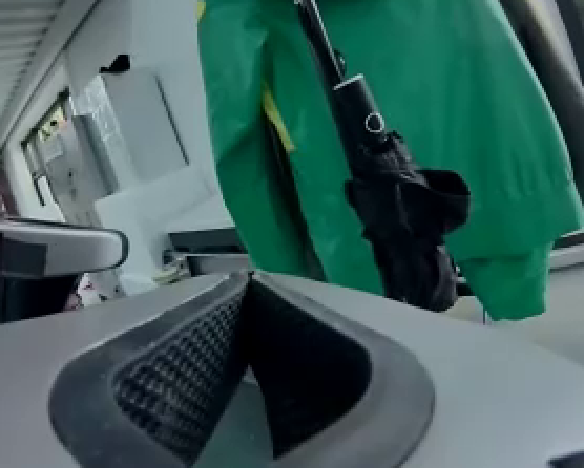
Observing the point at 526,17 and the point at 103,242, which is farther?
the point at 526,17

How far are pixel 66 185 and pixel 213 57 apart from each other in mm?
2217

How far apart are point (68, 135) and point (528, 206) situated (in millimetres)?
2373

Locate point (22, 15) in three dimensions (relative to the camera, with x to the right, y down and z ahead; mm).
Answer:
(-2253, -1617, 1623)

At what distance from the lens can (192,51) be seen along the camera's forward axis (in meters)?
1.50

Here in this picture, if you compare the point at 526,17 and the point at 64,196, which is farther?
the point at 64,196

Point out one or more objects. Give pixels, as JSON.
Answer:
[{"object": "umbrella", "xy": [406, 210]}]

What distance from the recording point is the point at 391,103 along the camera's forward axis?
0.42m

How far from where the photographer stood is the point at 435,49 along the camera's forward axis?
369 mm

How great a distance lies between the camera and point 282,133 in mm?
466

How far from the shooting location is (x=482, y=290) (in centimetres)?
52.3

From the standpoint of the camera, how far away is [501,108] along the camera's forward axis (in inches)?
14.75

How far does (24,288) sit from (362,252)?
43.1 cm

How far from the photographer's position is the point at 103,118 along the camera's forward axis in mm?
1604

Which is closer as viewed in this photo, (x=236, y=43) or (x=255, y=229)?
(x=236, y=43)

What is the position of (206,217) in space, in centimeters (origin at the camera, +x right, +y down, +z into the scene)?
(-42.2, -7.2, 157.5)

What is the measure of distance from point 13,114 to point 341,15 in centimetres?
517.1

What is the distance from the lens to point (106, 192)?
191.3 centimetres
